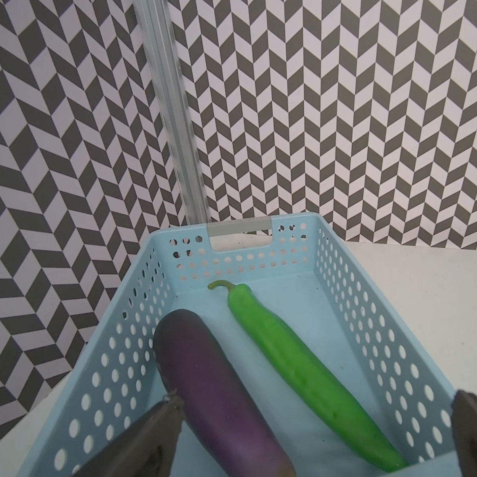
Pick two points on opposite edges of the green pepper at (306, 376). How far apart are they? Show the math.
Physical size ≈ 3.2 cm
Opposite edges: (292, 389), (322, 363)
Size in pixels = √((322 - 292)² + (389 - 363)²) = 40 px
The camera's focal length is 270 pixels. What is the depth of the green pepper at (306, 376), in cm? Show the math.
Distance = focal length · physical size / size in pixels = 270 · 3.2 / 40 = 21.6 cm
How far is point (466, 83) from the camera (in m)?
0.348
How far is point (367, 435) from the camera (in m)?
0.186
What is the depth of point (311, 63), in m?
0.370
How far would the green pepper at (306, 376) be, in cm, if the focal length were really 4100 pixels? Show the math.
Distance = focal length · physical size / size in pixels = 4100 · 3.2 / 40 = 328.0 cm
